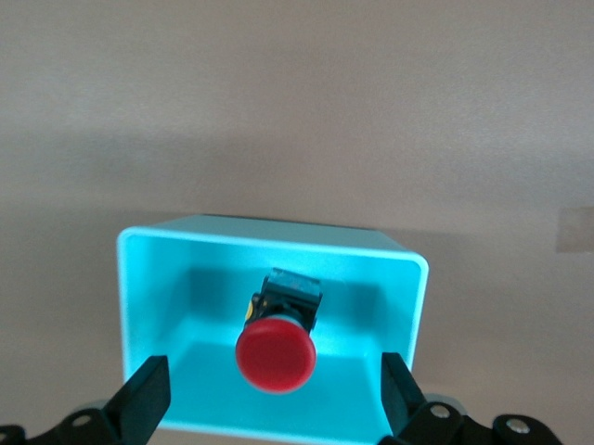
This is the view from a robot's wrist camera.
Tell me if the red button would slide into a 1.6 cm opening without touching the sides. (Y/N)
N
